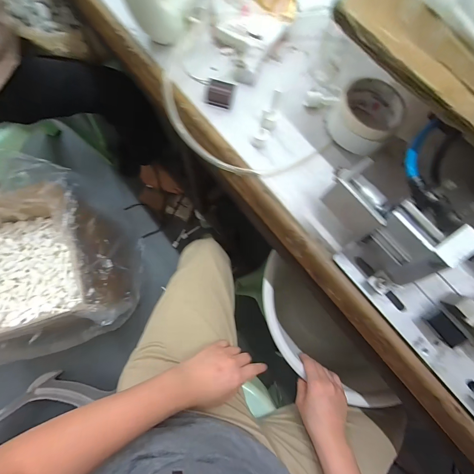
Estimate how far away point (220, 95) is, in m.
0.362
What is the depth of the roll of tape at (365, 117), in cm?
35.6
